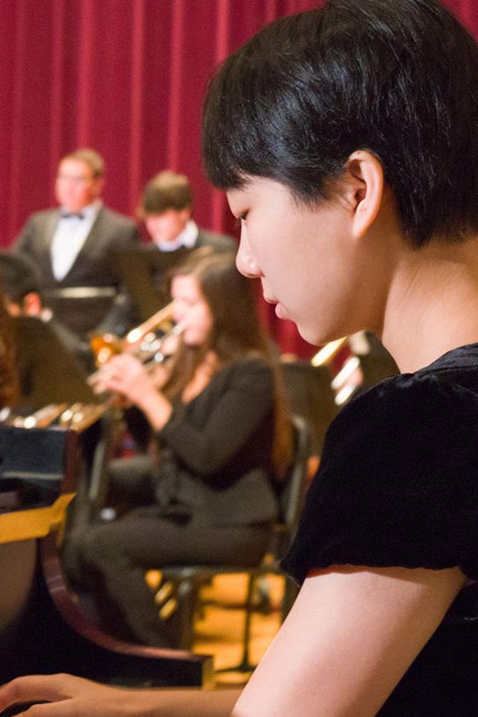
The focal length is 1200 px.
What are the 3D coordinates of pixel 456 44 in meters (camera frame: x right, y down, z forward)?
(0.17, -0.25, 0.96)

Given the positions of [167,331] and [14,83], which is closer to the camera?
[167,331]

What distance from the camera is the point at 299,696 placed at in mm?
848

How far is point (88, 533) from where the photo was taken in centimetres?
373

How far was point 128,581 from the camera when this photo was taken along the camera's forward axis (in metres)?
3.68

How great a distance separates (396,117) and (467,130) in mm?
74

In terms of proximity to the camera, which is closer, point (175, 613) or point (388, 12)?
point (388, 12)

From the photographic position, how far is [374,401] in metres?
0.87

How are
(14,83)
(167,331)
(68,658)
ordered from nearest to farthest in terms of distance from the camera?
(68,658), (167,331), (14,83)

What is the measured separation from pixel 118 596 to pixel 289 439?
717 millimetres

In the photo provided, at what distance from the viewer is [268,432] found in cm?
375

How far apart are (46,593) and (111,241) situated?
5.48 meters

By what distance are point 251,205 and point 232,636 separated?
3.65 meters

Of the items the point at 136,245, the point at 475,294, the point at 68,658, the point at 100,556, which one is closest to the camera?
the point at 475,294

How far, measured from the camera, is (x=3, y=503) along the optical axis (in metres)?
1.39

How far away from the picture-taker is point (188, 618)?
365 cm

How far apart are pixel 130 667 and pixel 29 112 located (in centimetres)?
719

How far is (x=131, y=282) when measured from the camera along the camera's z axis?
525 cm

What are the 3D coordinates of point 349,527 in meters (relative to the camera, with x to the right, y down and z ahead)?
(0.08, 0.12, 0.85)

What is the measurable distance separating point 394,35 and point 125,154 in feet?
23.4

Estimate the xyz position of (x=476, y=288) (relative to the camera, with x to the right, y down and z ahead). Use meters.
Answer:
(0.19, -0.06, 0.99)

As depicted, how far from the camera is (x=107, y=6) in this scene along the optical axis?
784 cm

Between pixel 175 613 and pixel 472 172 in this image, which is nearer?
pixel 472 172
